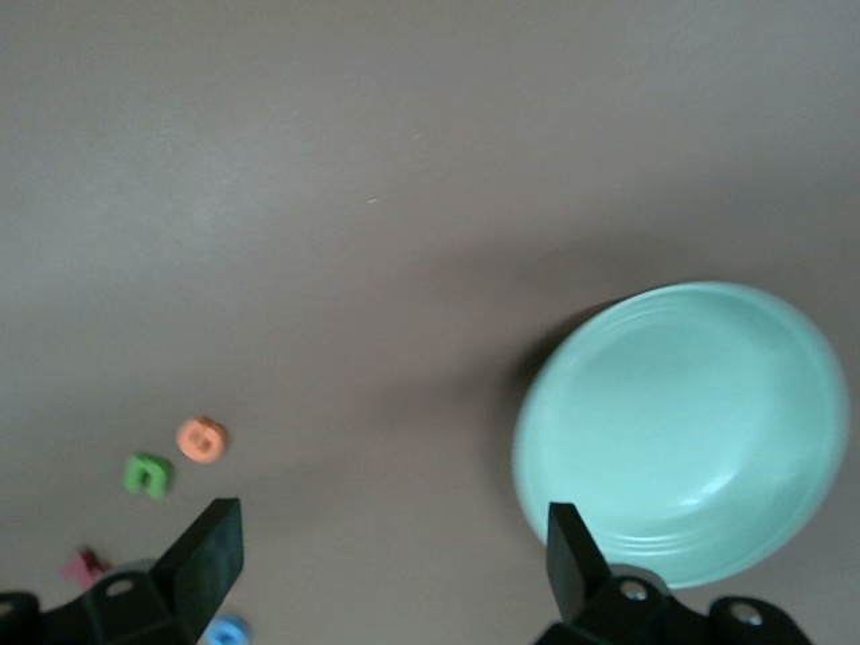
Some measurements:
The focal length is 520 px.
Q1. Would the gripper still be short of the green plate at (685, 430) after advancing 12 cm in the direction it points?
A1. Yes

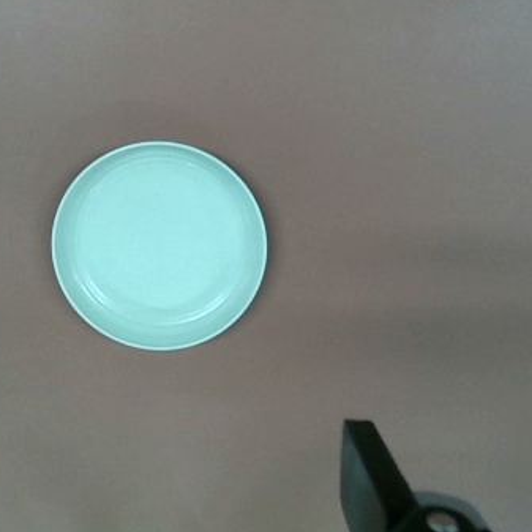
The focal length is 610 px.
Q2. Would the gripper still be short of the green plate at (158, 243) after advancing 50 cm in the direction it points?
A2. No

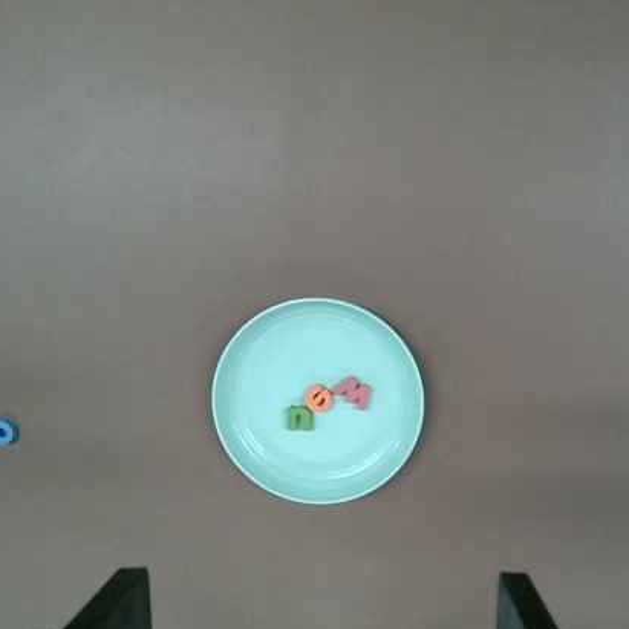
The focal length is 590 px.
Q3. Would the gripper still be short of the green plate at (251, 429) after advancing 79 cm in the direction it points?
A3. No

